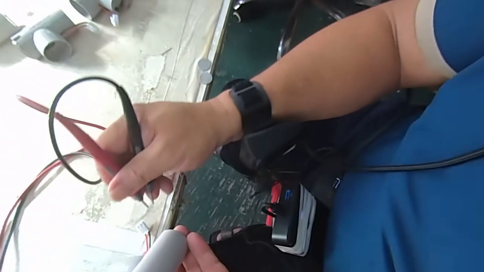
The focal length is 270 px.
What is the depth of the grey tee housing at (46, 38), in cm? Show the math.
Endpoints: (21, 52), (73, 23)
Physical size ~ 8.2 cm
Apparent size = sqrt((73 - 21)**2 + (52 - 23)**2) = 60 px
Depth = focal length * physical size / apparent size = 270 * 8.2 / 60 = 36.9 cm
